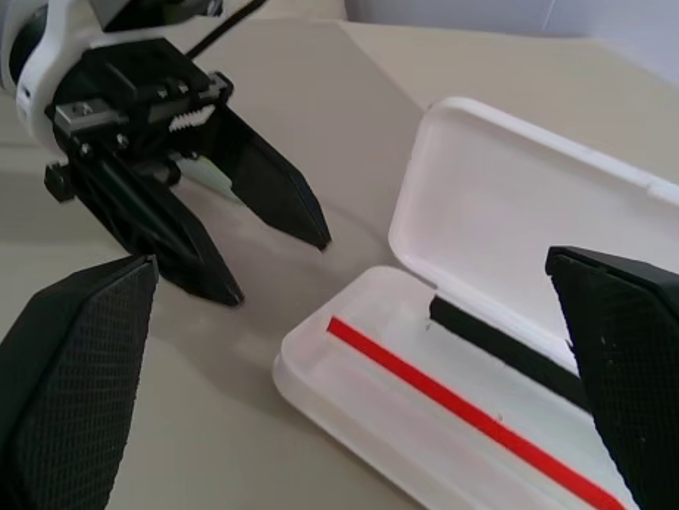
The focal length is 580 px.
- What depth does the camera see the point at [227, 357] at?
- It's 9.7in away.
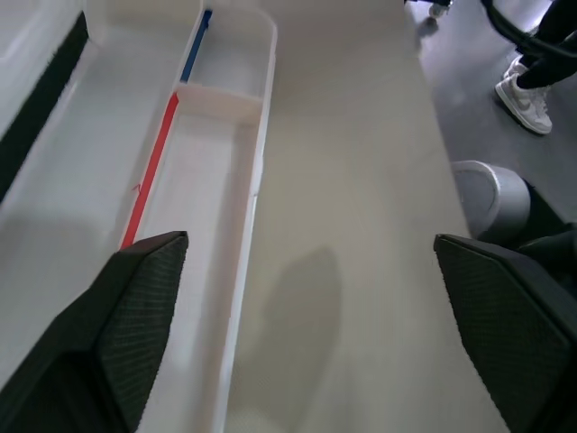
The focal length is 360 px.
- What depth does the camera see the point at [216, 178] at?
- It's 5.9in away.
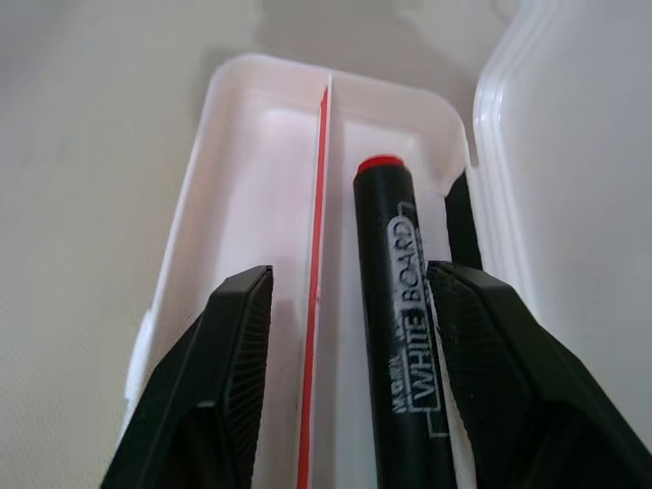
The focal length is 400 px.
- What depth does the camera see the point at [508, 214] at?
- It's 4.9in away.
